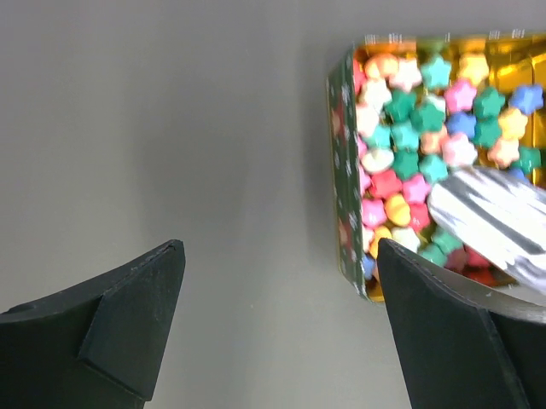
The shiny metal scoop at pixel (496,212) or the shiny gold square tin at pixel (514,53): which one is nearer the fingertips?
The shiny metal scoop
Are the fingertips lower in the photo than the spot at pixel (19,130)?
Yes
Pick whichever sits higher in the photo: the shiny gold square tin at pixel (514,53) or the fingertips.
The shiny gold square tin at pixel (514,53)
